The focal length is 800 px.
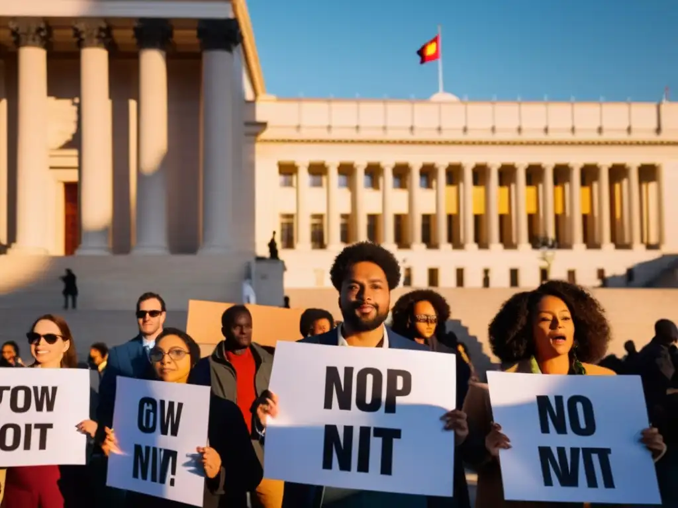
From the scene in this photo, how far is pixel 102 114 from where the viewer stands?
34.0 metres

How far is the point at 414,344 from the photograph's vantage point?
15.4 ft

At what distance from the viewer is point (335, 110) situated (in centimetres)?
5841

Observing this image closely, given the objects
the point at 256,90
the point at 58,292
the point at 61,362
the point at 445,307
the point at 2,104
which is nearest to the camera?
the point at 61,362

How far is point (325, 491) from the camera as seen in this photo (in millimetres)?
4340

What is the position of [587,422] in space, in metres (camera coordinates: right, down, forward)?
(1.33, 0.90, 4.27)

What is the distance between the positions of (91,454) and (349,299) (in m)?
2.72

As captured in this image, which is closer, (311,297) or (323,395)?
(323,395)

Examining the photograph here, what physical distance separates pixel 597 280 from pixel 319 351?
55.5 metres

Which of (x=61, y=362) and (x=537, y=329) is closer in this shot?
(x=537, y=329)

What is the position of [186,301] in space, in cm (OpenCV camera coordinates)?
(-614, 193, 3216)

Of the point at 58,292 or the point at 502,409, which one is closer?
the point at 502,409

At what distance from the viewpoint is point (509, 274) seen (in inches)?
2261

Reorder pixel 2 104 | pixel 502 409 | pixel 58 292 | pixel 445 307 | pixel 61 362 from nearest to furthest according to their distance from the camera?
pixel 502 409, pixel 61 362, pixel 445 307, pixel 58 292, pixel 2 104

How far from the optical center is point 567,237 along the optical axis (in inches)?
2425

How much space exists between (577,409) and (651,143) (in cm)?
5997

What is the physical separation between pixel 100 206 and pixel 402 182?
33130 mm

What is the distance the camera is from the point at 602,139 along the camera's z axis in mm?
59094

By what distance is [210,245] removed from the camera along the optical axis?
33.9 metres

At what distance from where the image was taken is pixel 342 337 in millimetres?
4504

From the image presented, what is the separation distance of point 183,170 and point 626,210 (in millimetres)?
36783

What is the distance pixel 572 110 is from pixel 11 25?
134 ft

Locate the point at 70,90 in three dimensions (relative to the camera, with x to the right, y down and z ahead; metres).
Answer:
(-12.82, -7.82, 38.16)
